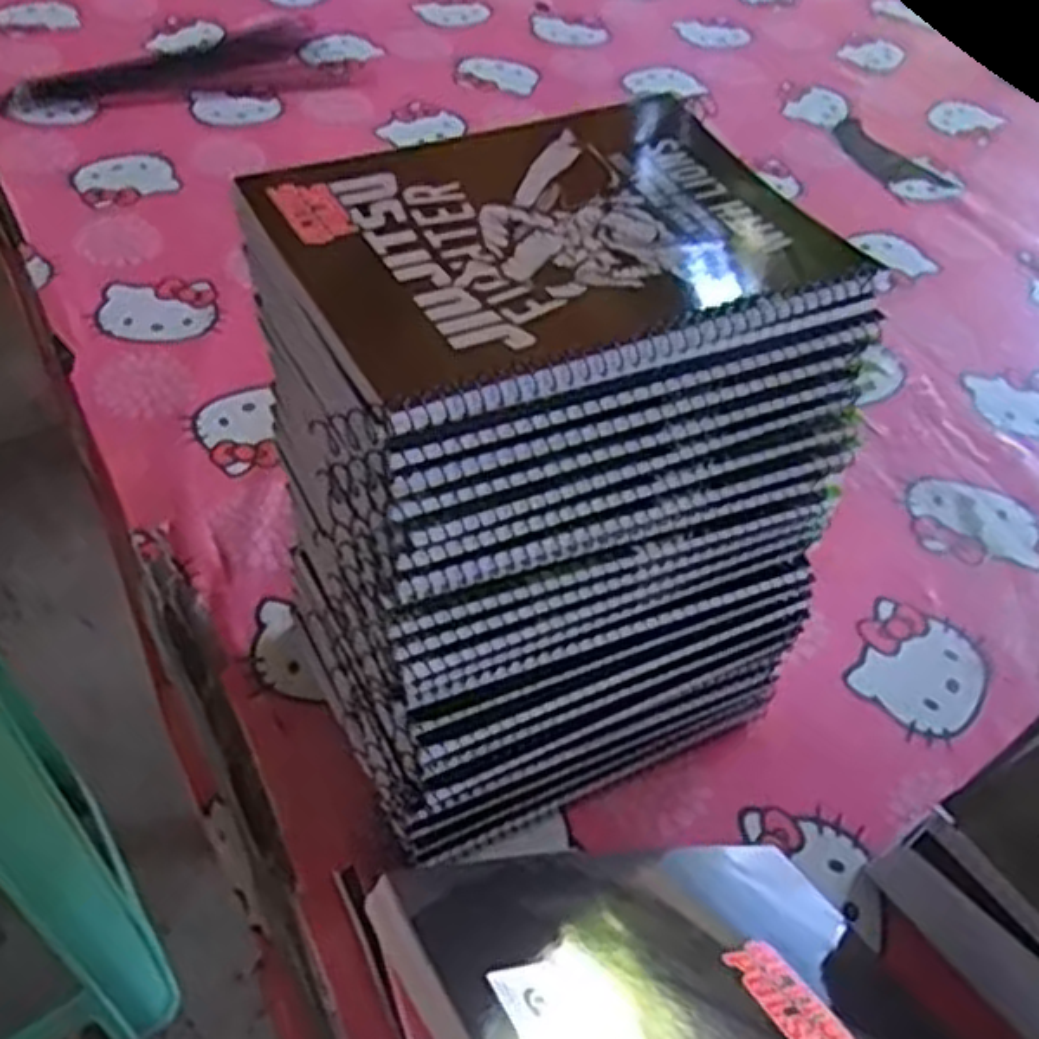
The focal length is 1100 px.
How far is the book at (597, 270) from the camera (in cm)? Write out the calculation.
Edge pixels: (325, 345), (853, 245)
True span: about 19.8 cm
Span in pixels = sqrt((853 - 325)^2 + (345 - 245)^2) = 537 px
Depth = focal length * true span / span in pixels = 1100 * 19.8 / 537 = 40.6 cm
